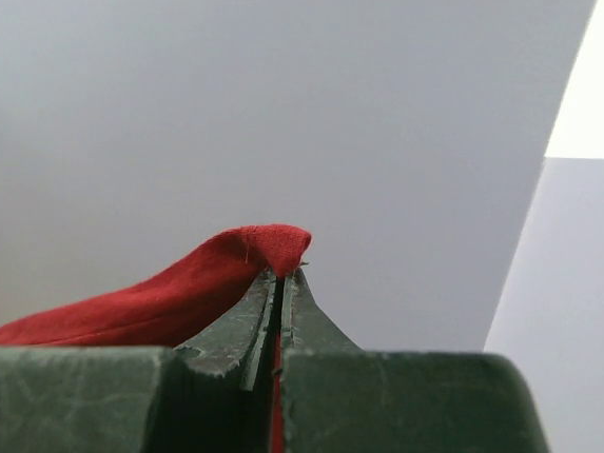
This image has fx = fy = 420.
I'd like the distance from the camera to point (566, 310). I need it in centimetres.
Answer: Estimated at 55.3 cm.
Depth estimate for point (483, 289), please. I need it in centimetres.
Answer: Point (483, 289) sits about 71.8 cm away.
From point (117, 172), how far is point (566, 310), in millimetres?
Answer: Close to 759 mm.
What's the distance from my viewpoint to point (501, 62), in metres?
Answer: 0.657 m, roughly.
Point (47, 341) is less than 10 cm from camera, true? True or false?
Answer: false
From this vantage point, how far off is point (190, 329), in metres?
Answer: Estimated at 0.148 m.
